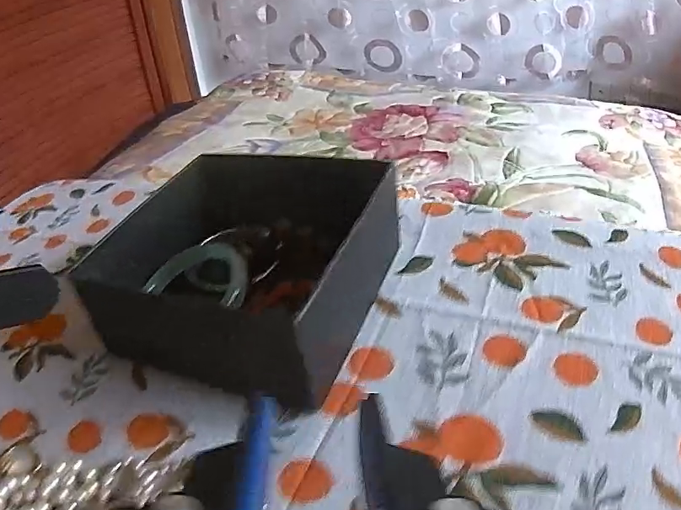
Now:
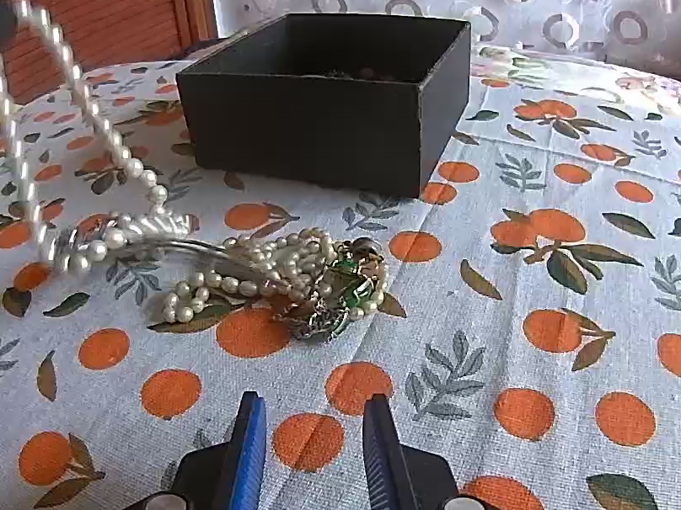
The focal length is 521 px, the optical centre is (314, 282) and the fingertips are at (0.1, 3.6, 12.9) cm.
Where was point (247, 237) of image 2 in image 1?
[142, 462]
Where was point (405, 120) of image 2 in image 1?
[286, 352]
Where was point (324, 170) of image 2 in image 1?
[220, 379]
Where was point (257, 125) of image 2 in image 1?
[144, 333]
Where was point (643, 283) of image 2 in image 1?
out of view
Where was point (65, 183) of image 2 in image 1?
out of view
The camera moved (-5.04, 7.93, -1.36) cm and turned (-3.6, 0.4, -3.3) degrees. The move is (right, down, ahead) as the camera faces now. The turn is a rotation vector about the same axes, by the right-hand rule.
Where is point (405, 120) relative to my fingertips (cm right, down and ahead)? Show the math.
In image 1: (286, 352)
Lens distortion: small
Without the rotation = (286, 352) rotated by (3.6, -0.4, 3.3) degrees = (280, 317)
Disparity in y = 317 − 120 = 197 px
Pixels from centre = 317 − 282 = 35 px
Depth = (focal length × move down − pixels from centre × move ahead) ÷ disparity = (521 × 7.93 − 35 × (-1.36)) ÷ 197 = (4131.53 − (-47.6)) ÷ 197 = 4179.13 ÷ 197 = 21.2 cm
Right of the camera ≈ 3.9 cm
Down from the camera ≈ -6.9 cm
Offset = (right, down, depth) − fingertips = (3.9, -6.9, 21.2) − (0.1, 3.6, 12.9) = (3.8, -10.5, 8.3) cm
Would closing now pinch that exact spot? no
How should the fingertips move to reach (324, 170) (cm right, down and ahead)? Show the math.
In image 1: (220, 379)
Lens distortion: small
Without the rotation = (220, 379) rotated by (3.6, -0.4, 3.3) degrees = (213, 340)
Disparity in y = 340 − 170 = 170 px
Pixels from centre = 340 − 282 = 58 px
Depth = (focal length × move down − pixels from centre × move ahead) ÷ disparity = (521 × 7.93 − 58 × (-1.36)) ÷ 170 = (4131.53 − (-78.88)) ÷ 170 = 4210.41 ÷ 170 = 24.8 cm
Right of the camera = (x − centre x) × depth ÷ focal length = (324 − 314) × 24.8 ÷ 521 = 0.5 cm
Down from the camera = (y − centre y) × depth ÷ focal length = (170 − 282) × 24.8 ÷ 521 = -5.3 cm
Offset = (right, down, depth) − fingertips = (0.5, -5.3, 24.8) − (0.1, 3.6, 12.9) = (0.4, -8.9, 11.9) cm
Would closing now pinch that exact spot? no
